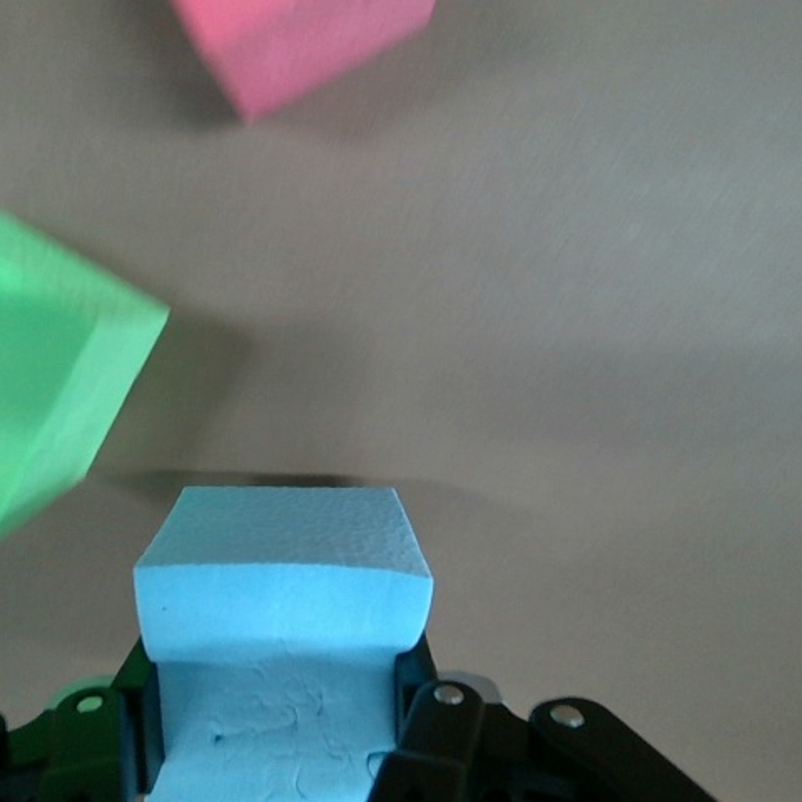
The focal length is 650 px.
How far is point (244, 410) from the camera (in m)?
0.204
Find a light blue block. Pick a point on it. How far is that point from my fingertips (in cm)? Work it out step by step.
Where the fingertips would meet: pixel (285, 639), depth ≈ 16.4 cm
Light blue block: pixel (281, 597), depth ≈ 12.3 cm
Forward = object depth − fingertip depth = 12.3 − 16.4 = -4.1 cm
Right of the fingertips ≈ 0.2 cm
Down from the fingertips ≈ -2.3 cm
Straight-line distance = √(forward² + right² + down²) = √((-4.1)² + 0.2² + (-2.3)²) = 4.7 cm
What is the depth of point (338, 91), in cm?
18.7
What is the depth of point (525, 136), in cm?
18.8
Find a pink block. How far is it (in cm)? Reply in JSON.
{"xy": [269, 50], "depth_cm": 14.4}
